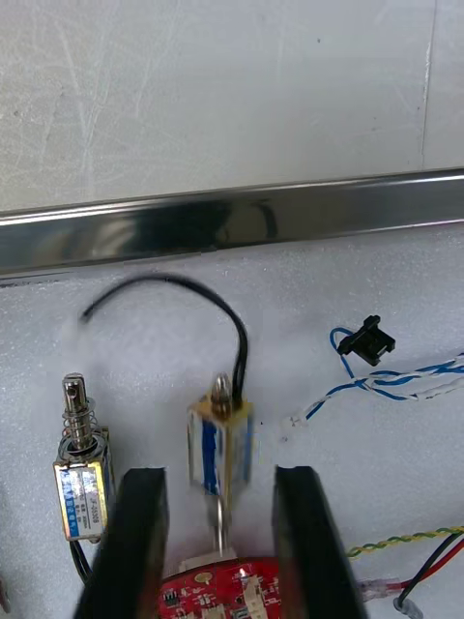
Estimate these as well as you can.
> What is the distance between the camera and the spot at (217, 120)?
~10.0 cm.
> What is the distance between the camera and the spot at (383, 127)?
~10.6 cm.
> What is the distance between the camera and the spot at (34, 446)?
~12.0 cm.
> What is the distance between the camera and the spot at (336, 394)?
~12.8 cm.
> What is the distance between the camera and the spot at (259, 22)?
~9.4 cm.
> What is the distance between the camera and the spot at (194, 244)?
~8.3 cm.
